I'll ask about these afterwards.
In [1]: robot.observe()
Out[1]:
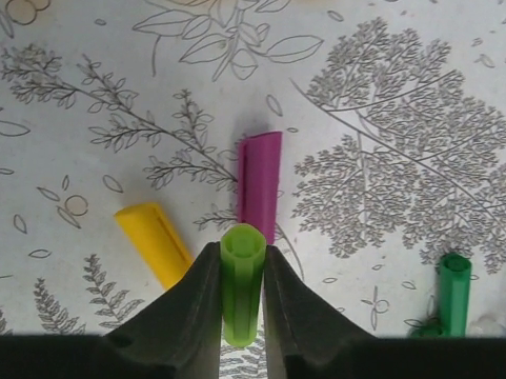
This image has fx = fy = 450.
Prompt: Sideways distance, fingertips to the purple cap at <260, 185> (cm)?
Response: right by 0.5

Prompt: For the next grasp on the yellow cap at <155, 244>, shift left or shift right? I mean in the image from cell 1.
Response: left

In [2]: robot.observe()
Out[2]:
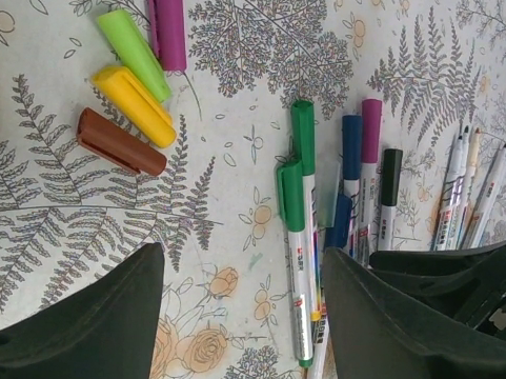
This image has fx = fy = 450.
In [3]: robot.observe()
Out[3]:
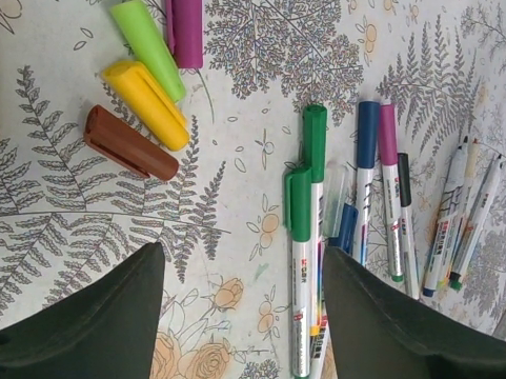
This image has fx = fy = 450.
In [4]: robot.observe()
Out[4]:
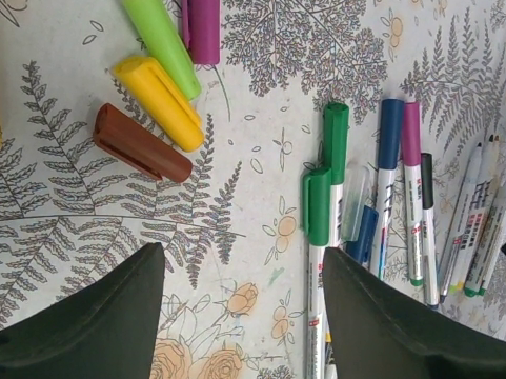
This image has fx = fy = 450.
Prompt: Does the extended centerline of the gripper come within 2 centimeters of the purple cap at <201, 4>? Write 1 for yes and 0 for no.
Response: 0

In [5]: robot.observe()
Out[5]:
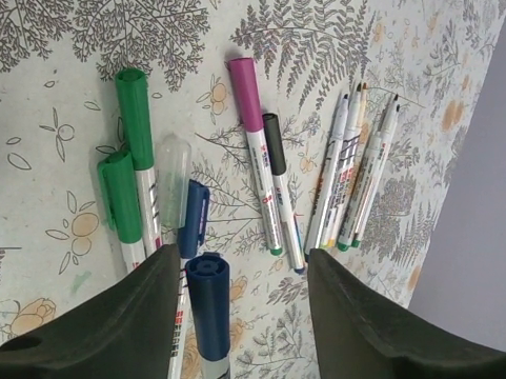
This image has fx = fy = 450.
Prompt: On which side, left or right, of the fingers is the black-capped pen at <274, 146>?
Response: right

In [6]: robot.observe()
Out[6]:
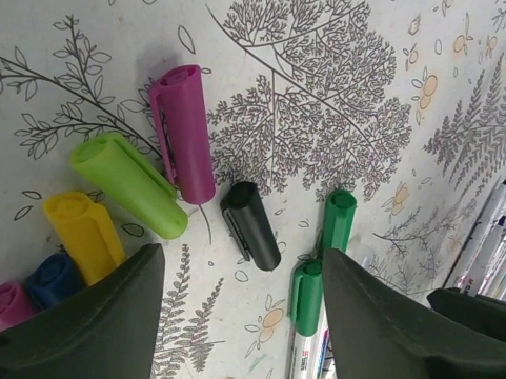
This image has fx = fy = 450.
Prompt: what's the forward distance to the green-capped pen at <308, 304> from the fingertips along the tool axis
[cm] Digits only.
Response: 1.7

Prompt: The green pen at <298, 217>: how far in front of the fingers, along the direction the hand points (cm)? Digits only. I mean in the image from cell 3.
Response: 7.1

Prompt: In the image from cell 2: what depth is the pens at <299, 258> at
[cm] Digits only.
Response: 27.1

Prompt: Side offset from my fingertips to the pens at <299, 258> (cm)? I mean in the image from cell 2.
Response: right by 3.0

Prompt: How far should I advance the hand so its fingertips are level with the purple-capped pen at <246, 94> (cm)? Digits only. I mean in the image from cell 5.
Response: 11.3

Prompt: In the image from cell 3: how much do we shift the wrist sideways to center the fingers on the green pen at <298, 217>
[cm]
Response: right by 2.7

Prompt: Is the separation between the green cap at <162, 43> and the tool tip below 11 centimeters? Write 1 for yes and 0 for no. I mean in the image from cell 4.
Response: 1

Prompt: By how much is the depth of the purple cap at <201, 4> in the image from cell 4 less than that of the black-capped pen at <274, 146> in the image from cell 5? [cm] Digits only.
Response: 10.3

